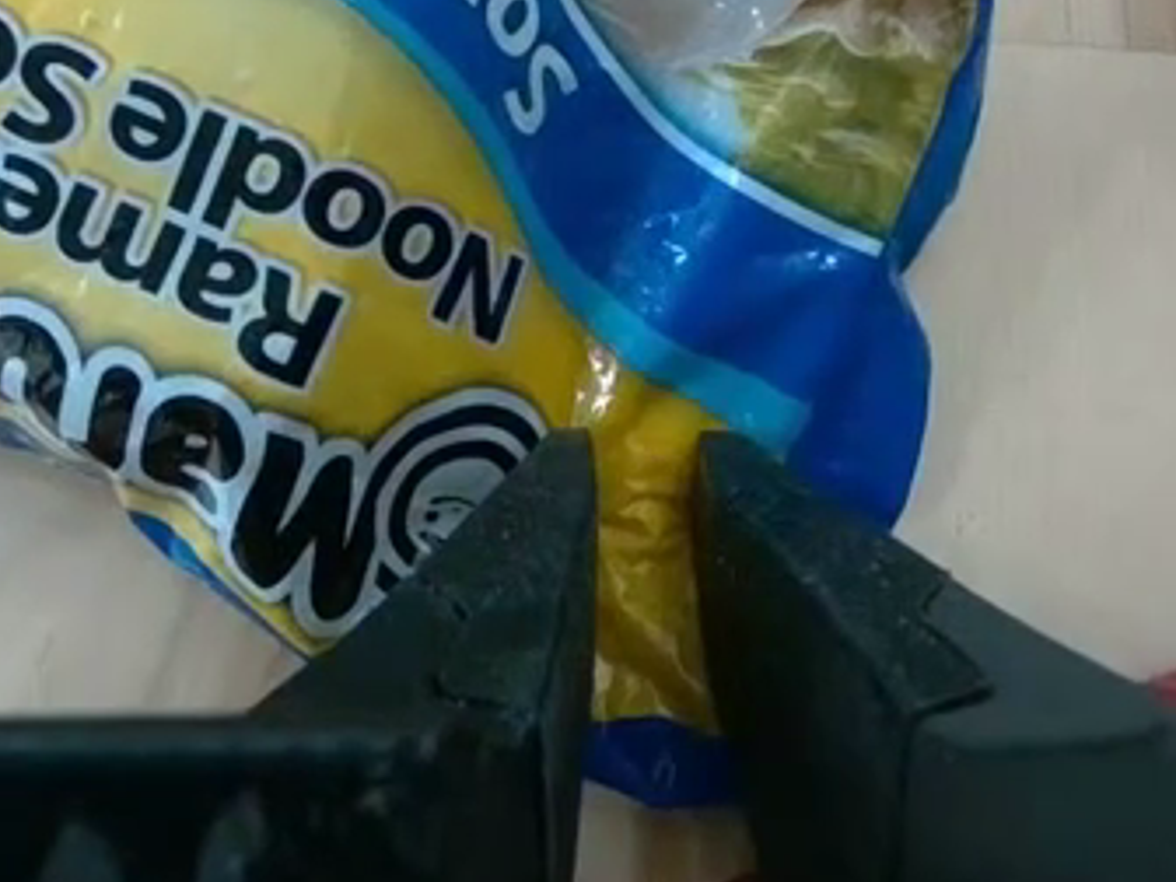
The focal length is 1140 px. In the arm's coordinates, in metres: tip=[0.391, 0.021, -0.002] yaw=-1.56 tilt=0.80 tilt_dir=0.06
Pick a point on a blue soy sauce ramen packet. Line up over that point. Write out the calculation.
Blue soy sauce ramen packet: at (358, 169)
Going straight down, the gripper lands at: (647, 481)
Gap right in the image ≈ -0.023 m
Gap up in the image ≈ 0.016 m
Image right, in the arm's axes = (cos(yaw), sin(yaw)) = (cos(-1.56), sin(-1.56)) = (0.011, -1.000)
Image up, in the arm's axes = (-sin(yaw), cos(yaw)) = (1.000, 0.011)
Move = gap right * image right + gap up * image up = -0.023 * (0.011, -1.000) + 0.016 * (1.000, 0.011) = (0.016, 0.023) m
Goal = tip + move = (0.391, 0.021) + (0.016, 0.023) = (0.407, 0.044) m
Distance to move = sqrt(0.016^2 + 0.023^2) = 0.028 m
Already lined up (within 0.02 m)? 0.028 >= 0.02, so no
